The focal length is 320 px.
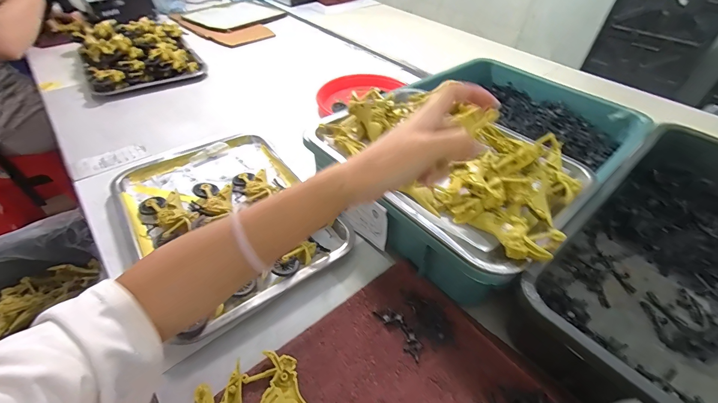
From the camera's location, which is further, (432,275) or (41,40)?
(41,40)

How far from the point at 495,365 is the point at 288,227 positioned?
0.268 metres

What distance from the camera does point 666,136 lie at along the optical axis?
0.528 m

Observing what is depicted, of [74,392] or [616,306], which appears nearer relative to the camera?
[74,392]

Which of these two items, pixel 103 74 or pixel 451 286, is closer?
pixel 451 286

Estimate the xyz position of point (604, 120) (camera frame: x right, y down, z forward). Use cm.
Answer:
(46.3, -15.3, 60.5)

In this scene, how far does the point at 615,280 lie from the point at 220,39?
115.4cm

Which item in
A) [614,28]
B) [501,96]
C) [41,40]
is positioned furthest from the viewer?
[614,28]

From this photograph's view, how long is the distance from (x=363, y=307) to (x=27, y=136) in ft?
4.274

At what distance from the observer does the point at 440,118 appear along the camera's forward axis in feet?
0.879

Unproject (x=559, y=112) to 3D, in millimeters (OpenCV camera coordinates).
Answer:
(394, -175, 630)

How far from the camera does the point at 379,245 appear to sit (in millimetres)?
443

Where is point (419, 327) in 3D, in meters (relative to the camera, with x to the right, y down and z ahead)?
(0.070, 0.146, 0.372)

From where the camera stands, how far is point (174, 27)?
963 millimetres

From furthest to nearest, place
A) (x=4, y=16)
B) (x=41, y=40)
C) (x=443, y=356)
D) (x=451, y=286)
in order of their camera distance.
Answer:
(x=41, y=40) → (x=4, y=16) → (x=451, y=286) → (x=443, y=356)

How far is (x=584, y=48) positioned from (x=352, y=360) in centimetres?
211.5

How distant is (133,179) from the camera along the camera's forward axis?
1.771ft

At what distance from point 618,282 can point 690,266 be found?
4.47 inches

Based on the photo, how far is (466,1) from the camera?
2.116m

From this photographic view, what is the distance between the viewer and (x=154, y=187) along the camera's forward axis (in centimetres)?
52.7

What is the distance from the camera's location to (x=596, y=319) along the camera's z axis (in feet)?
1.264

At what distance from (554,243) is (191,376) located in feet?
1.320

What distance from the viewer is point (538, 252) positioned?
0.311 metres
